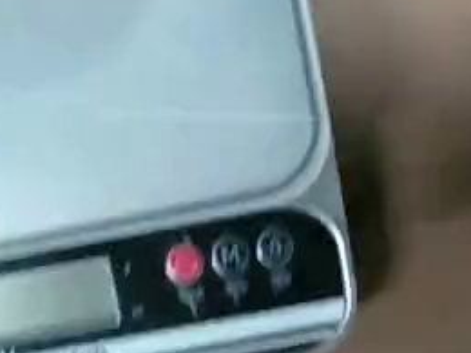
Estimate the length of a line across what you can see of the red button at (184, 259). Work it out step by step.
Physical span ≈ 1.5 cm
Edges: (184, 241), (184, 286)
Span in pixels = 286 - 241 = 45 px
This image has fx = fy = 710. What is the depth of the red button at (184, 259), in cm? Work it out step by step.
Depth = focal length × physical span / span in pixels = 710 × 1.5 / 45 = 23.7 cm
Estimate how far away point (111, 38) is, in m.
0.201
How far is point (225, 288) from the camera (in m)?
0.228
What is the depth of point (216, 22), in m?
0.203
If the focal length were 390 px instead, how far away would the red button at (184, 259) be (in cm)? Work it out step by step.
Depth = focal length × physical span / span in pixels = 390 × 1.5 / 45 = 13.0 cm
